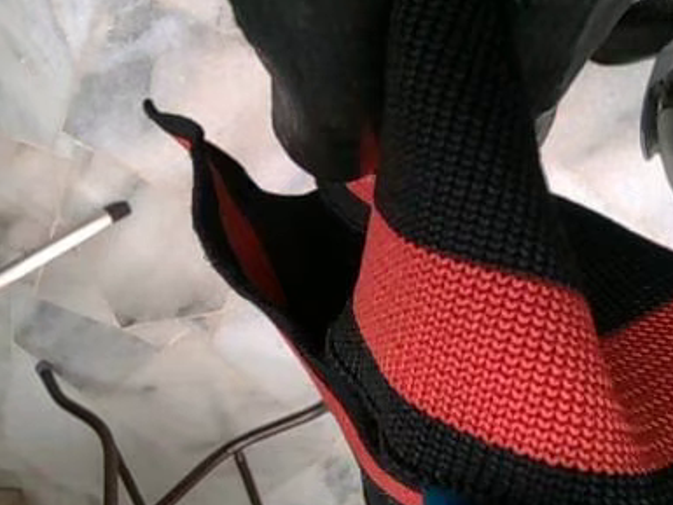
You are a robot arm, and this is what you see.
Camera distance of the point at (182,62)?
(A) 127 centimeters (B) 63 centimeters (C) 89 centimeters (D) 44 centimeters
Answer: C
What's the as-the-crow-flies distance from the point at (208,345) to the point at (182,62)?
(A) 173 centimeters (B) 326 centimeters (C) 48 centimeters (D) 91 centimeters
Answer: C
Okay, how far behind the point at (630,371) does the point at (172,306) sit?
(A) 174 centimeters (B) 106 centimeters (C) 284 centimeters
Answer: B
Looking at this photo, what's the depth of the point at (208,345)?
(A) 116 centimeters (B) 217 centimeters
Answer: A
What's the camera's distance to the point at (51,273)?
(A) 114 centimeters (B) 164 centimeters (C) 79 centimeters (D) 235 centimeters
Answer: A
